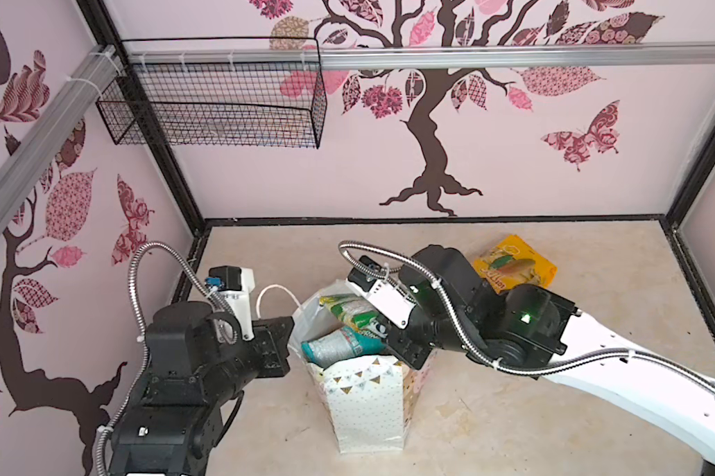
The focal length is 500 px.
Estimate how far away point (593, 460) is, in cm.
87.2
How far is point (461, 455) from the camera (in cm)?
87.7
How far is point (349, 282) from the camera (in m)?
0.592
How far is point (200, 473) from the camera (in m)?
0.474
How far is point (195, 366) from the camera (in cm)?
50.7
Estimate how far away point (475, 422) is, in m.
0.911
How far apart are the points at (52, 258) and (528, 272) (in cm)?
84.2
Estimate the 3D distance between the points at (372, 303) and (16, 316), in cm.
52.2
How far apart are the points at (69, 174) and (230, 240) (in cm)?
42.1
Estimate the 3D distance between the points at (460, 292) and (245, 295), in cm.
27.9
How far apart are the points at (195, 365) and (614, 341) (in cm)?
41.0
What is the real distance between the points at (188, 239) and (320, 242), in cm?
33.8
